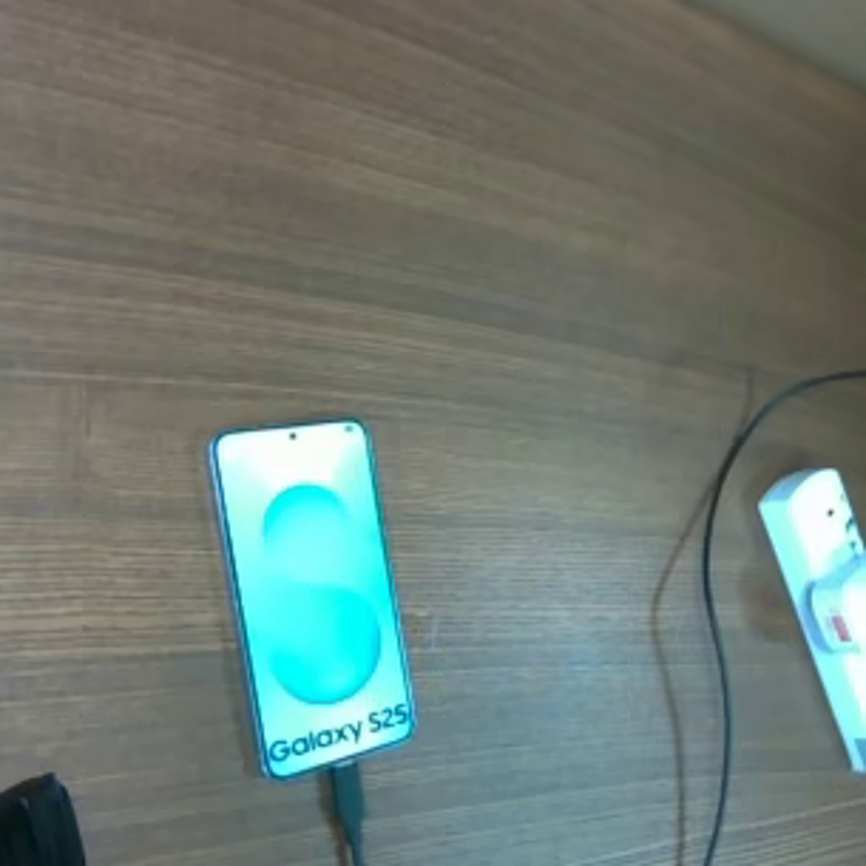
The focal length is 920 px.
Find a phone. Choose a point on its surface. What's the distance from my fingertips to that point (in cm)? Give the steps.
Where the fingertips would meet: at (529, 830), depth ≈ 9.5 cm
Phone: at (293, 472), depth ≈ 38.4 cm
Forward = object depth − fingertip depth = 38.4 − 9.5 = 28.9 cm
Right of the fingertips ≈ -10.1 cm
Down from the fingertips ≈ -4.7 cm
Straight-line distance = √(forward² + right² + down²) = √(28.9² + (-10.1)² + (-4.7)²) = 31.0 cm
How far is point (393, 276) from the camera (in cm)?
42.6
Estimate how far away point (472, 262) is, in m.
0.452
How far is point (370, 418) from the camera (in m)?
0.414
